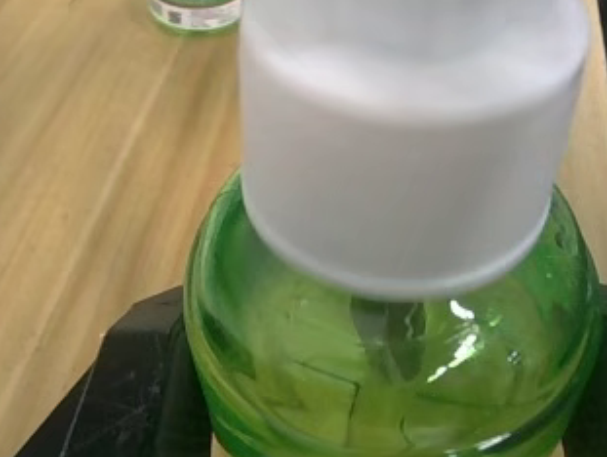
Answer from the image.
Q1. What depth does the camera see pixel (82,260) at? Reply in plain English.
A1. The camera depth at pixel (82,260) is 23.2 cm.

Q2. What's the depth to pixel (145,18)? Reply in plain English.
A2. The distance between the lens and pixel (145,18) is 32.6 cm.

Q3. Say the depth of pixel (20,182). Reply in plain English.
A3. The photo places pixel (20,182) at a depth of 25.3 cm.

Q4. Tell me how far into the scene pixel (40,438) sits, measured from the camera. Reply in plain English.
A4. The distance between the camera and pixel (40,438) comes out to 6.6 cm.

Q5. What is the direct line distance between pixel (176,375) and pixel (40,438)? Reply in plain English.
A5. Going straight from pixel (176,375) to pixel (40,438) covers 1.3 cm.

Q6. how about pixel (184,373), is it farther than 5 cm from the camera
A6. yes

